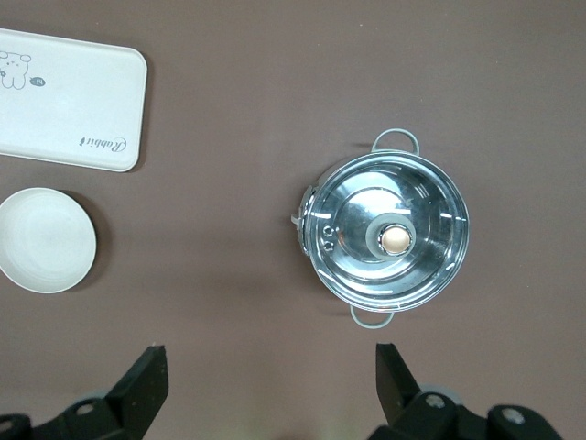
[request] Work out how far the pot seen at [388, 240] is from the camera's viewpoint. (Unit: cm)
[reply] approximately 47.9 cm
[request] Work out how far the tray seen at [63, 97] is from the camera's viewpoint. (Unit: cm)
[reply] approximately 64.1 cm
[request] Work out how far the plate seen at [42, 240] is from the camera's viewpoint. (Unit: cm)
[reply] approximately 67.1 cm
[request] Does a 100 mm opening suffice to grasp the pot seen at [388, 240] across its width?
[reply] no
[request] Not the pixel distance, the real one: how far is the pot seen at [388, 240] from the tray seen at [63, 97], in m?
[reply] approximately 0.626 m
